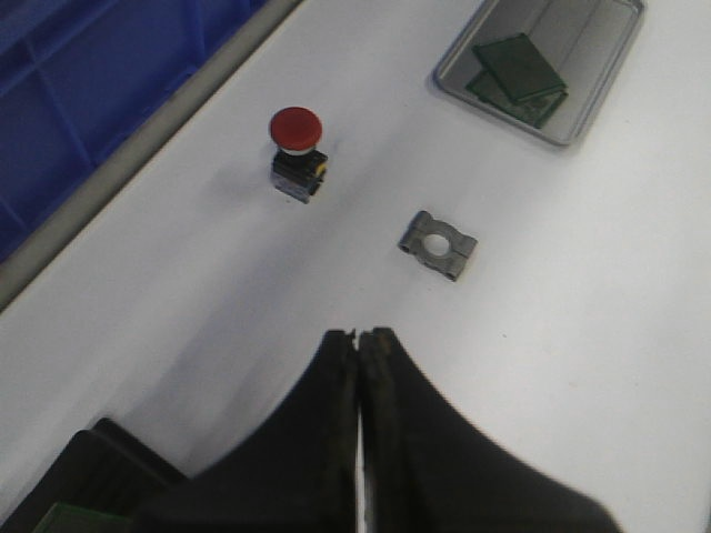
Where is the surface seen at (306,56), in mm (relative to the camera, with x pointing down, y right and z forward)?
(-181, -49, 531)

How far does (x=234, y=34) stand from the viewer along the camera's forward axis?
0.488 metres

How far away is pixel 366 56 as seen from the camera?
1.763 feet

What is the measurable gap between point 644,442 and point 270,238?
1.020ft

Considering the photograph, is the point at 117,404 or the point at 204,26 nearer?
the point at 117,404

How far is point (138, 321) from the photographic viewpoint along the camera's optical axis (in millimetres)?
402

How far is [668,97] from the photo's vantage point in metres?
0.534

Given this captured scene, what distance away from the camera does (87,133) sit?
39.7 cm

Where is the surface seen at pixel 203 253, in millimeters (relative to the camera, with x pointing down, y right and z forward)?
(9, -120, 430)

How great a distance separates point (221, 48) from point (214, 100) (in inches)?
1.81

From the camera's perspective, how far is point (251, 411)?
14.88 inches

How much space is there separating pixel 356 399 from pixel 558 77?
505mm

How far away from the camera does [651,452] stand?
0.380m

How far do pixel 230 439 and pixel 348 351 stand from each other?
28.9 centimetres

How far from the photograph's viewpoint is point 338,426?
82 millimetres

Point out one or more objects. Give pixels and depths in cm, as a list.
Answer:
- tray (583, 38): 56.3 cm
- grey clamp block (439, 245): 44.1 cm
- red push-button (297, 144): 39.1 cm

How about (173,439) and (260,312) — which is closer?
(173,439)
